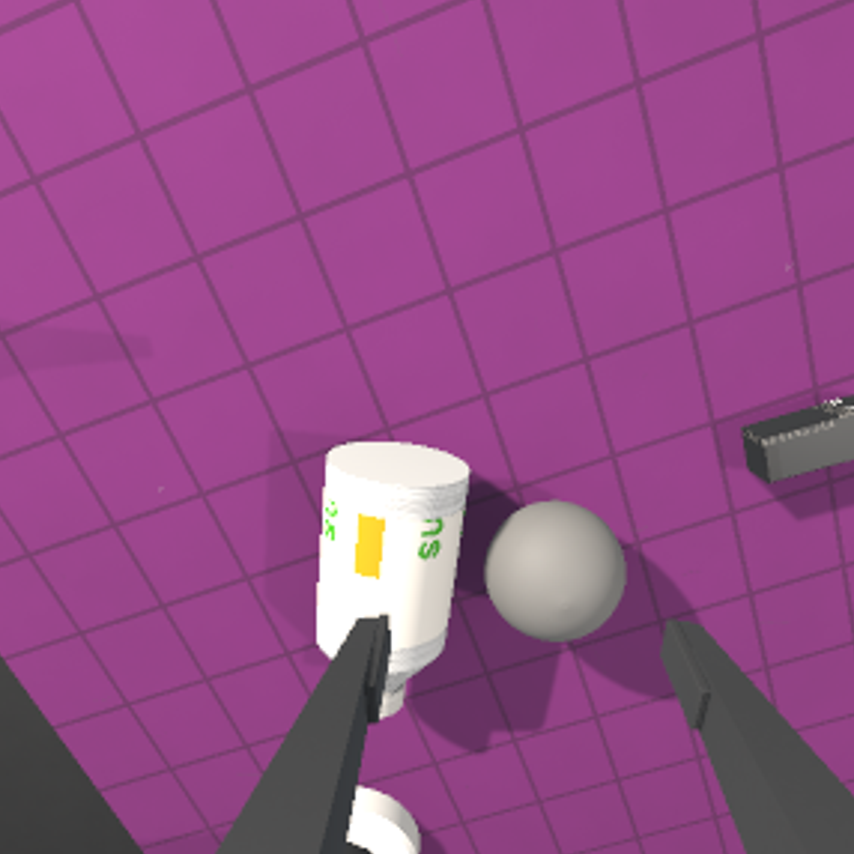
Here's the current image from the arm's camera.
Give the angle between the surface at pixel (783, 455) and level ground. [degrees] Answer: 1
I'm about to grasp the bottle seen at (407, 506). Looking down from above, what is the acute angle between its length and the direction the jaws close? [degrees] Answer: 83
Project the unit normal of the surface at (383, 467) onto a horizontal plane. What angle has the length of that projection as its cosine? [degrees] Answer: 0
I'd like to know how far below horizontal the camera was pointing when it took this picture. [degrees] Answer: 76
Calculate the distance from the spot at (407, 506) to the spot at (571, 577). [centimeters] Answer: 8
